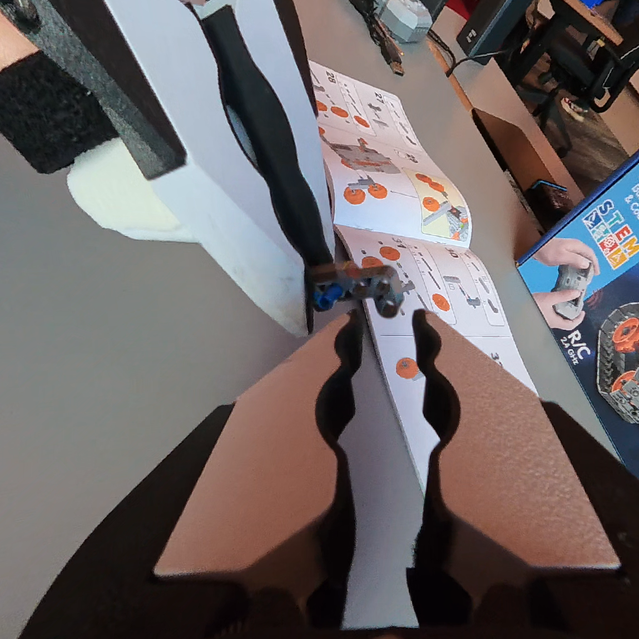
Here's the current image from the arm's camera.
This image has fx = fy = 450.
How far does the surface at [360, 633] lie from the point of view of this shot? Answer in inches. Answer: 2.0
Would you say the beam at [370, 281] lies more than 2.5in from where the camera is? Answer: Yes
how far between the surface at [242, 427] and the beam at [370, 281]
Answer in inches. Answer: 2.8
Along the viewing direction, how far away is the surface at [171, 391]? Answer in inches. Answer: 7.4
How far from the camera would you say the surface at [182, 127] is? Answer in inches. Answer: 4.6
In this picture, how far from the camera is the surface at [181, 11]? Answer in inches. Answer: 4.8
Is the surface at [242, 427] nearer the camera than the surface at [31, 375], or is it the reverse? Answer: surface at [242, 427]
